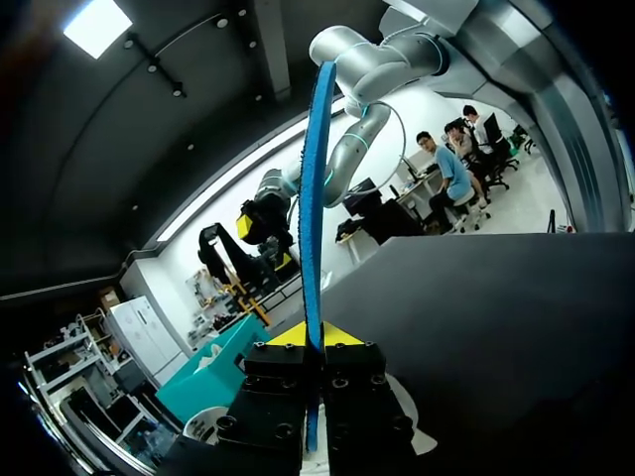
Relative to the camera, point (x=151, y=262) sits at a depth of 292 cm.
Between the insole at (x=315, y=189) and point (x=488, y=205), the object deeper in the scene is point (x=488, y=205).
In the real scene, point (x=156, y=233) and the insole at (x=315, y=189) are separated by 380 cm, point to point.
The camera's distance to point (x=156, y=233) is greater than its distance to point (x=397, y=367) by 252 cm.
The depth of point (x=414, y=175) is 295 cm.
